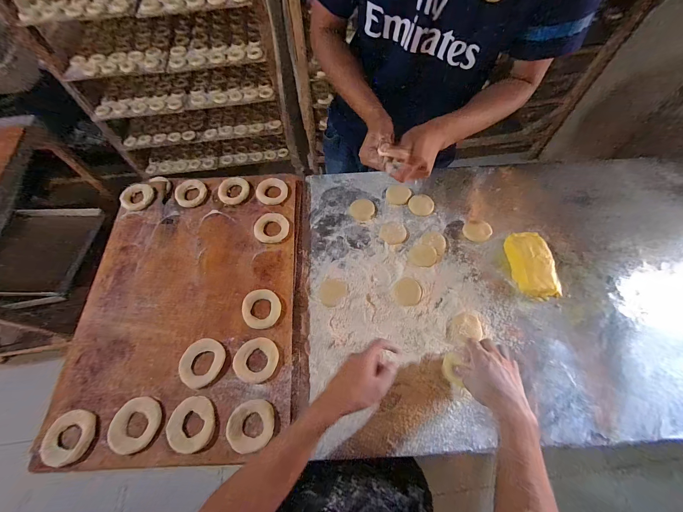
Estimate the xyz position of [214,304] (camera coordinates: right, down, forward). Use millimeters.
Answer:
(-261, 101, 597)

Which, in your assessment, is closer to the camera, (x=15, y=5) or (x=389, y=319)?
(x=389, y=319)

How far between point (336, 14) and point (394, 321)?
2.127 ft

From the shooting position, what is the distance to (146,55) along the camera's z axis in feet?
4.238

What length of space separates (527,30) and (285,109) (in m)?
1.229

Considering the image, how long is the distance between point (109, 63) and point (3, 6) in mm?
314

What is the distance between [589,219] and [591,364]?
345mm

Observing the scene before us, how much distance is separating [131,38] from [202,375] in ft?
5.502

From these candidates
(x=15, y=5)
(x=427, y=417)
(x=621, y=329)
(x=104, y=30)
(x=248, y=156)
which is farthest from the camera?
(x=248, y=156)

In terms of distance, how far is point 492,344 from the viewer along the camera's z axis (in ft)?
1.681

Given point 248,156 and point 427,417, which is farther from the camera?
point 248,156

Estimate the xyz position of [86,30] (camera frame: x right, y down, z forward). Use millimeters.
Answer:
(-1045, -923, 1190)

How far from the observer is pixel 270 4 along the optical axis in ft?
3.705

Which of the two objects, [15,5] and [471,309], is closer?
[471,309]

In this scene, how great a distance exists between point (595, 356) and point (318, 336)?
1.734 feet

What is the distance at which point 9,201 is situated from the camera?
1.194 meters

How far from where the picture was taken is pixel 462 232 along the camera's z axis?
2.278 feet

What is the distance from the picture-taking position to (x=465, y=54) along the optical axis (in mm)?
563

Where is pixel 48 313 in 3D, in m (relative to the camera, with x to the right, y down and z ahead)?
(-1.459, 0.285, 1.448)

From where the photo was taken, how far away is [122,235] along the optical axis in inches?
26.47

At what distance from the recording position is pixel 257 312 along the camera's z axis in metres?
0.580

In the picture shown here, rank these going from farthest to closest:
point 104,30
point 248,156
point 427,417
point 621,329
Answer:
point 248,156
point 104,30
point 621,329
point 427,417

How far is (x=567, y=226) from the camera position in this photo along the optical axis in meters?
0.680
